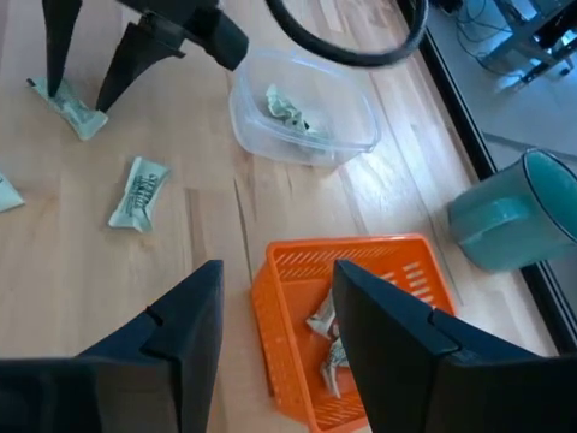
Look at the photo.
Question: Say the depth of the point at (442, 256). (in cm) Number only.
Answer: 42.5

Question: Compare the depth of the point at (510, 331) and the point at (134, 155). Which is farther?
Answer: point at (510, 331)

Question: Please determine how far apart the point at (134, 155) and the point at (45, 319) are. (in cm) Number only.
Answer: 13.1

